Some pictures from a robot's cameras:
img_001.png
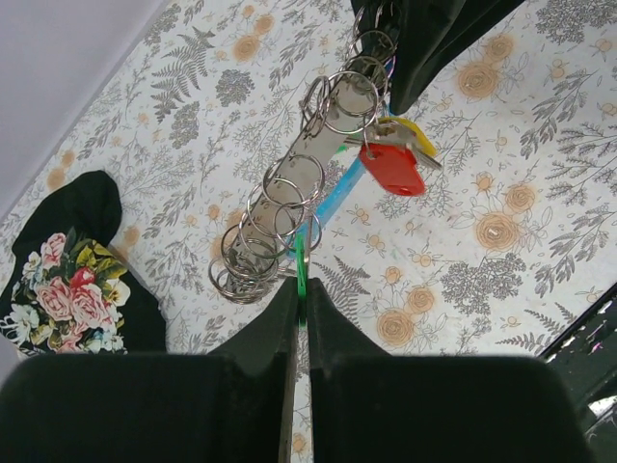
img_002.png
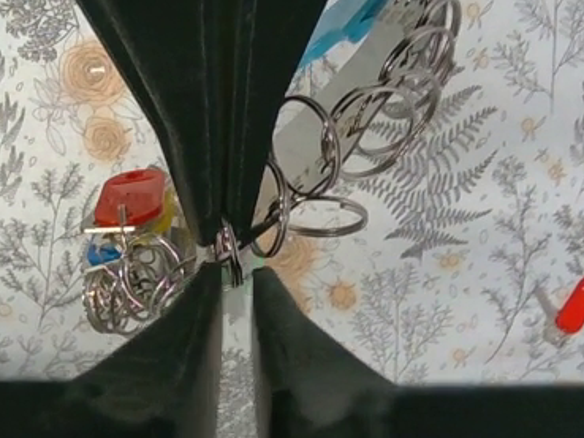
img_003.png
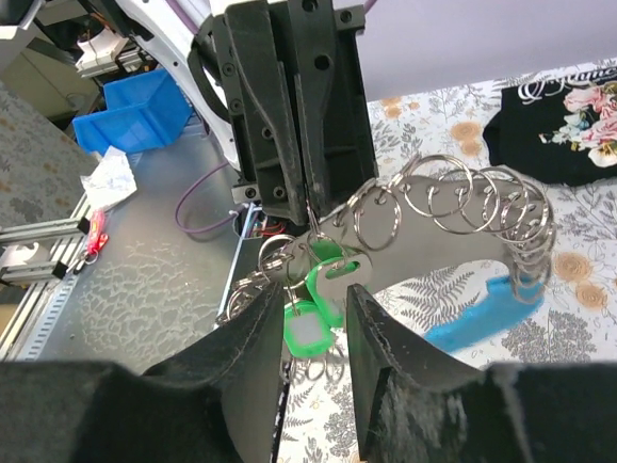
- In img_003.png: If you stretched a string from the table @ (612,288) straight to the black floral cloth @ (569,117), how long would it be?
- About 25 cm.
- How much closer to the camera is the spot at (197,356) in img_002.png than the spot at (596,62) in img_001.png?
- 29 cm.
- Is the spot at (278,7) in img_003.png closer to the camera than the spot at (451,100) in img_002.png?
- Yes.
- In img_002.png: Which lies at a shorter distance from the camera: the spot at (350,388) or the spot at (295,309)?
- The spot at (350,388).
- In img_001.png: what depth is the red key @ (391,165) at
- About 17 cm.
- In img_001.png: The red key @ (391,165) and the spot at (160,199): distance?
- About 45 cm.
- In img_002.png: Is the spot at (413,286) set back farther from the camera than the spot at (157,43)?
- Yes.
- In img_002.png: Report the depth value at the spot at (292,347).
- About 9 cm.
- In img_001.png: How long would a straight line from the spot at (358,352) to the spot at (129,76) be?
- About 67 cm.
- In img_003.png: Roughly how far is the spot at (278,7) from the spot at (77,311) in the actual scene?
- About 71 cm.
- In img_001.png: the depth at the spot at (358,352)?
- About 8 cm.
